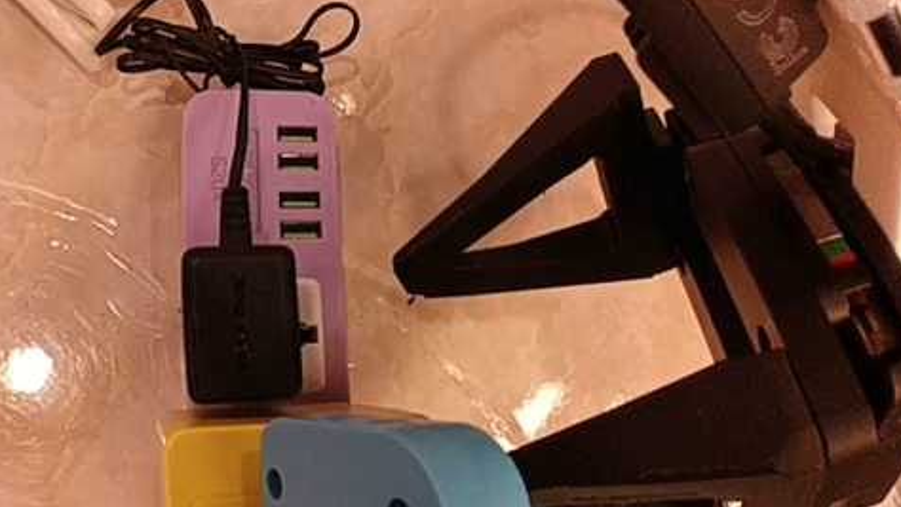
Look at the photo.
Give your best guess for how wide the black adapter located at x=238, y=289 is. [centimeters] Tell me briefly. 2.5 cm
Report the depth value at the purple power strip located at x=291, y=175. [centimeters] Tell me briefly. 18.1 cm, roughly.
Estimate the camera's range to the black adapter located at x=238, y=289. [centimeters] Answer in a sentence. I'd estimate 14.4 cm.
